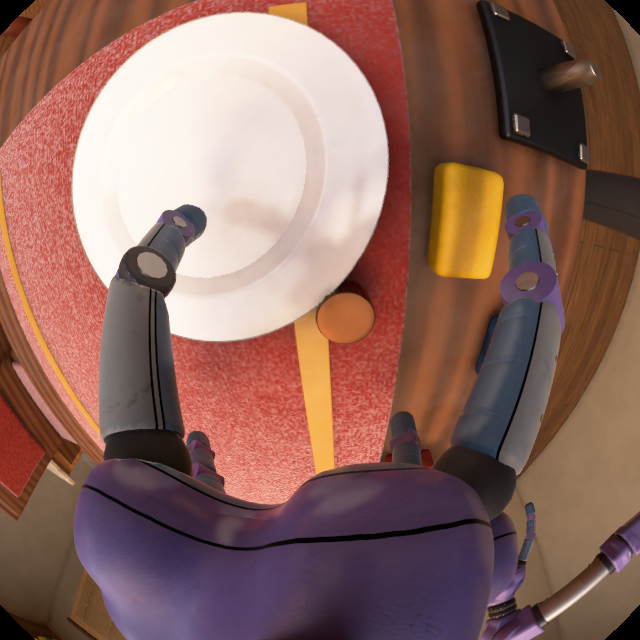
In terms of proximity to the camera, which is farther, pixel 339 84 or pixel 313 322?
pixel 313 322

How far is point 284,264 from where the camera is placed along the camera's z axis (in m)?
0.171

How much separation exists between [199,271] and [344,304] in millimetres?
114

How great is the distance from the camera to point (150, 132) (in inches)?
5.01

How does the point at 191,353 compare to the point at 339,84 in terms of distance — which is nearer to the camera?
the point at 339,84

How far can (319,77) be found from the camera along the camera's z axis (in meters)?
0.108

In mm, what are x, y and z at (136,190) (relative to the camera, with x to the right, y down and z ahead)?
(-144, -102, 149)

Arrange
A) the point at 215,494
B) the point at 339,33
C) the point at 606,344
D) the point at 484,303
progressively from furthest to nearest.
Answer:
the point at 606,344 → the point at 484,303 → the point at 339,33 → the point at 215,494

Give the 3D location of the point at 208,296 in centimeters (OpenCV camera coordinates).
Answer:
(-8.5, -1.8, 18.4)

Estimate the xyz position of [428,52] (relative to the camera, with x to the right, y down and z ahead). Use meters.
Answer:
(0.083, -0.204, 0.107)

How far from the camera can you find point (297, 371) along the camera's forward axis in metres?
0.239

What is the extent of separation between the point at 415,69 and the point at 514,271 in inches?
6.91

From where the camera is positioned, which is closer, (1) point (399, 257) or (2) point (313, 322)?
(1) point (399, 257)

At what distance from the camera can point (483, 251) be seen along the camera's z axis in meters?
0.158

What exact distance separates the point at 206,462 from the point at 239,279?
136 millimetres

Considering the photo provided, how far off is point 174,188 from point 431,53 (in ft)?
0.735

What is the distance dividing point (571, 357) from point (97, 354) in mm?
2338

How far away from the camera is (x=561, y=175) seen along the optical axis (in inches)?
5.51

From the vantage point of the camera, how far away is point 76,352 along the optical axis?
24.5cm

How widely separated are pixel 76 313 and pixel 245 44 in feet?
1.062

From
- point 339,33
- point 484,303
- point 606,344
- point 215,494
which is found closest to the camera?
point 215,494

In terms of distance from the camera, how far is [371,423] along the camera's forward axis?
276 mm

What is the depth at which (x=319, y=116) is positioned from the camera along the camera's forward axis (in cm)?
12.3
